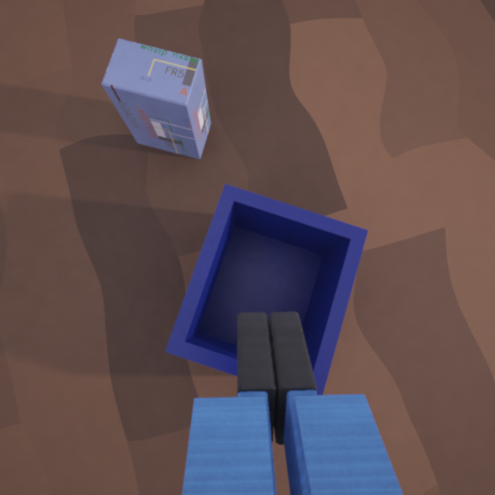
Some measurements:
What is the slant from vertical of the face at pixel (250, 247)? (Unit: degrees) 90
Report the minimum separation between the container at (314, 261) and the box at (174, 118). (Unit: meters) 0.044
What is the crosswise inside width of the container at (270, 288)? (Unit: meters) 0.059
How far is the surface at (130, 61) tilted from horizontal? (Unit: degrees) 0
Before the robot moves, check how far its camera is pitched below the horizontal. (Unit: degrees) 80
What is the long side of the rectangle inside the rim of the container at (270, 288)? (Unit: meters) 0.070
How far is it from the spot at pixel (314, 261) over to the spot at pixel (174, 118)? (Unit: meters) 0.118
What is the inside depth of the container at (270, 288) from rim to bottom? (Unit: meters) 0.056
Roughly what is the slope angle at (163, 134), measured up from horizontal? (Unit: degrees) 90
